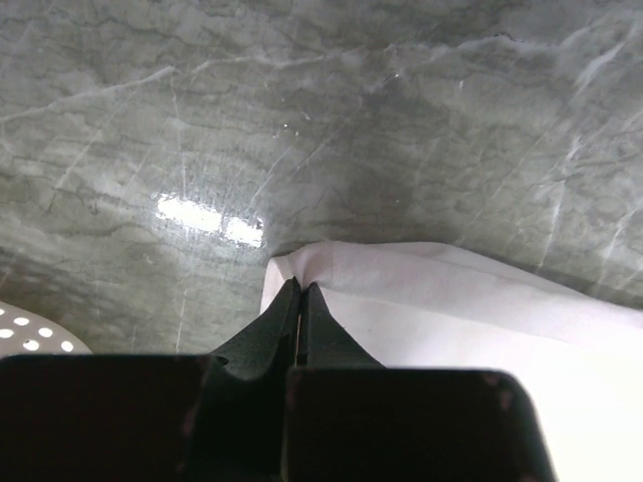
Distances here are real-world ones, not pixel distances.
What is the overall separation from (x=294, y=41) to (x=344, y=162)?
0.170 ft

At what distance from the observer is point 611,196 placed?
181 millimetres

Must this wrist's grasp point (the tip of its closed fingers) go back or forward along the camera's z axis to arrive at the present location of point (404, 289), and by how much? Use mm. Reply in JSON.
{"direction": "forward", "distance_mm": 44}

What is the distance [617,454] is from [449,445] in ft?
0.991

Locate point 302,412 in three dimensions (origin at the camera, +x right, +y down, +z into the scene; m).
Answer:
(-0.001, 0.013, 0.031)

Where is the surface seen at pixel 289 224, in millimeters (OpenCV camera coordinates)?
(-14, -9, 183)

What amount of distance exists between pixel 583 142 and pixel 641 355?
12.8cm

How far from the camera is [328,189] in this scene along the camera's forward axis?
0.580ft

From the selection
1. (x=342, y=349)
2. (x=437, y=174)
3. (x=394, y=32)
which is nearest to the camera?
(x=342, y=349)

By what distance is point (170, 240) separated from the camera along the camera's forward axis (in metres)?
0.184

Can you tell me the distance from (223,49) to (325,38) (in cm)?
4.0

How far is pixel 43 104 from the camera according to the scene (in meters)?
0.161

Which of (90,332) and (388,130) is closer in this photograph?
(388,130)

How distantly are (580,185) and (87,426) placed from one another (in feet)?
0.676

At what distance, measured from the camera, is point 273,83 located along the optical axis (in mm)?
160

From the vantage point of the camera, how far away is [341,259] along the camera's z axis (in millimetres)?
187

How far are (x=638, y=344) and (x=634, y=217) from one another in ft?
0.243

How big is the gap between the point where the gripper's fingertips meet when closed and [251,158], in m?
0.064

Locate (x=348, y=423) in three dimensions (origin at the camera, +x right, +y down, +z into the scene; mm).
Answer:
(2, 14, 30)

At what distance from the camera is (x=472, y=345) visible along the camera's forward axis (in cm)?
20.7

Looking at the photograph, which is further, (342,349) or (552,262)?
(552,262)

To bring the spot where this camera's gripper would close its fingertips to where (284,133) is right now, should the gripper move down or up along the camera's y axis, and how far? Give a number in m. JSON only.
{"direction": "up", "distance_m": 0.065}

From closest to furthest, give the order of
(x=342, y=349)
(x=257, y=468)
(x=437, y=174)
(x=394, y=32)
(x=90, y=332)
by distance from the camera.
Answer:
(x=257, y=468)
(x=342, y=349)
(x=394, y=32)
(x=437, y=174)
(x=90, y=332)

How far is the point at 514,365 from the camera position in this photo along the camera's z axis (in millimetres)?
213

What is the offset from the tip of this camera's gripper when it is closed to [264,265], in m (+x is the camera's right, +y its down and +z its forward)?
(-0.021, -0.007, 0.041)

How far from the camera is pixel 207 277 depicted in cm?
19.2

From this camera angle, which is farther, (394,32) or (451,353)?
(451,353)
